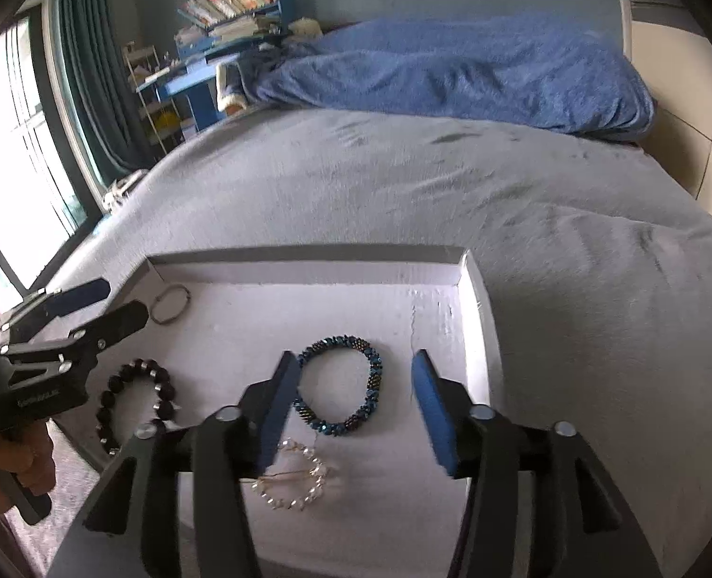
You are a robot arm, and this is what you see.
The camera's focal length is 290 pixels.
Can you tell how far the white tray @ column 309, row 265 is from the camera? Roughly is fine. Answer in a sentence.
The camera is 21 centimeters from the white tray @ column 309, row 265.
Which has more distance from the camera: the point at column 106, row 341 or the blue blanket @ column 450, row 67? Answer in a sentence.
The blue blanket @ column 450, row 67 is the farther one.
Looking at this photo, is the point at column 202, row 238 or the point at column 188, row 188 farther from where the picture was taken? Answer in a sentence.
The farther one is the point at column 188, row 188.
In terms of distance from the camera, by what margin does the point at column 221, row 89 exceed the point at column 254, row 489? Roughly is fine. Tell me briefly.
61 centimeters farther.
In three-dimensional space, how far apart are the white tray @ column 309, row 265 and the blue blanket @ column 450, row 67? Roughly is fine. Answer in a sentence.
That's roughly 76 centimeters.
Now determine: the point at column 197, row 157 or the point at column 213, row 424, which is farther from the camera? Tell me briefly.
The point at column 197, row 157.
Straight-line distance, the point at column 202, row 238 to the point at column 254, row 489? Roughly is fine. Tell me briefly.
28 centimeters or so.
